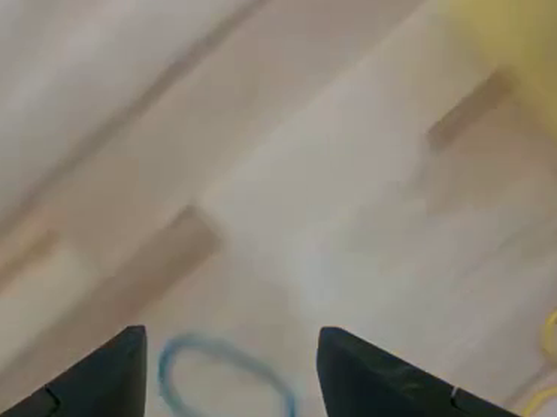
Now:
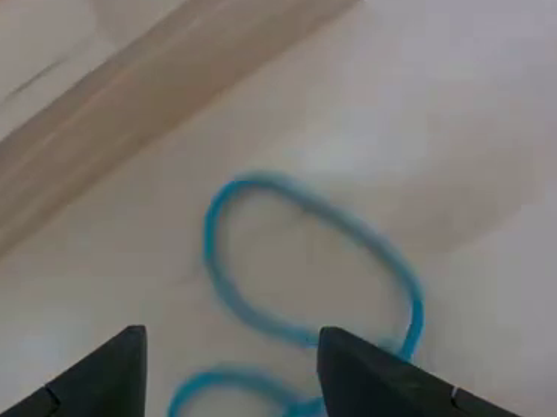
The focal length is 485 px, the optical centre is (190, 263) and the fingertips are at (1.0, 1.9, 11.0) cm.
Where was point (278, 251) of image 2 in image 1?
[204, 381]
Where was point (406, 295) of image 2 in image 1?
[284, 400]
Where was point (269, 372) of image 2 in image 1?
out of view
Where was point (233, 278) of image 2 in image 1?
[180, 400]
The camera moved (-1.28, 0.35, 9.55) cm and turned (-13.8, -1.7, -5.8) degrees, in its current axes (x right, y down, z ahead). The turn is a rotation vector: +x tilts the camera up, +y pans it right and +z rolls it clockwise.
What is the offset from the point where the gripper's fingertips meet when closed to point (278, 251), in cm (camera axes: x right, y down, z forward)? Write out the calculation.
Match in image 1: (204, 381)
Lens distortion: small
Corrected for the turn = (204, 381) rotated by (13.8, 1.7, 5.8) degrees = (212, 264)
Parallax in x = 212 − 278 = -66 px
Pixels from centre = 212 − 190 = 22 px
Depth = (focal length × move right − pixels from centre × move ahead) ÷ parallax = (485 × (-1.28) − 22 × 9.55) ÷ (-66) = (-620.8 − 210.1) ÷ (-66) = -830.9 ÷ (-66) = 12.6 cm
Right of the camera = (x − centre x) × depth ÷ focal length = (278 − 190) × 12.6 ÷ 485 = 2.3 cm
Down from the camera = (y − centre y) × depth ÷ focal length = (251 − 263) × 12.6 ÷ 485 = -0.3 cm
From the fingertips = (right, down, depth) − fingertips = (2.3, -0.3, 12.6) − (1.0, 1.9, 11.0) = (1.3, -2.2, 1.6) cm
Would closing now pinch that exact spot? no
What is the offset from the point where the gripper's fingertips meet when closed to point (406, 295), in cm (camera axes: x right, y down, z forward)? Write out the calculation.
Match in image 1: (284, 400)
Lens distortion: small
Corrected for the turn = (284, 400) rotated by (13.8, 1.7, 5.8) degrees = (287, 289)
Parallax in x = 287 − 406 = -119 px
Pixels from centre = 287 − 190 = 97 px
Depth = (focal length × move right − pixels from centre × move ahead) ÷ parallax = (485 × (-1.28) − 97 × 9.55) ÷ (-119) = (-620.8 − 926.35) ÷ (-119) = -1547.15 ÷ (-119) = 13.0 cm
Right of the camera = (x − centre x) × depth ÷ focal length = (406 − 190) × 13.0 ÷ 485 = 5.8 cm
Down from the camera = (y − centre y) × depth ÷ focal length = (295 − 263) × 13.0 ÷ 485 = 0.9 cm
From the fingertips = (right, down, depth) − fingertips = (5.8, 0.9, 13.0) − (1.0, 1.9, 11.0) = (4.8, -1.0, 2.0) cm
Would closing now pinch that exact spot? no
